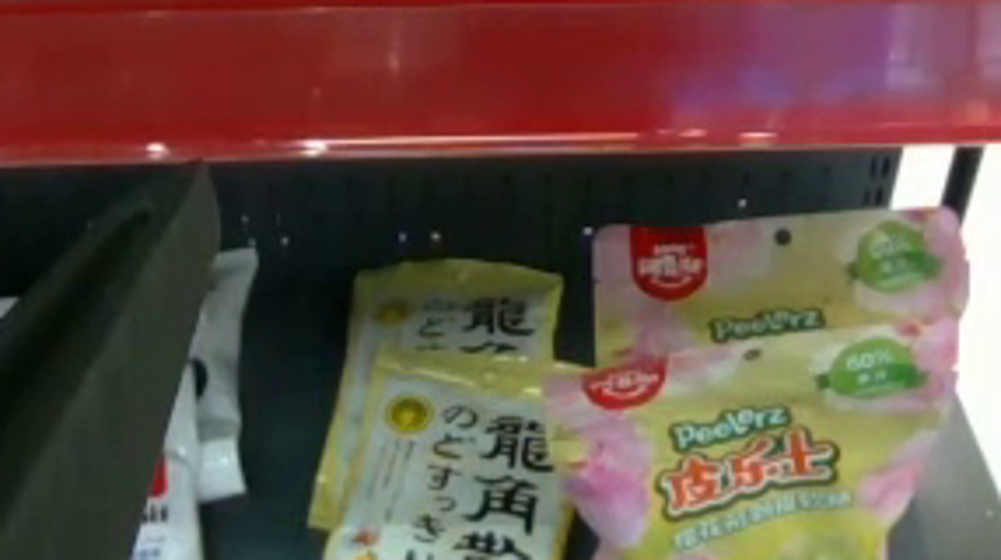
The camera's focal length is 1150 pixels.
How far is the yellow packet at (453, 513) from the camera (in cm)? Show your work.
Physical span: about 12.1 cm
Edge pixels: (352, 496), (566, 533)
Apparent span = sqrt((566 - 352)^2 + (533 - 496)^2) = 217 px
Depth = focal length * physical span / apparent span = 1150 * 12.1 / 217 = 64.1 cm
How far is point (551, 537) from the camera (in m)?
0.63
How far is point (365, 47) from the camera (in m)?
0.27
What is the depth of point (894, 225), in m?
0.54
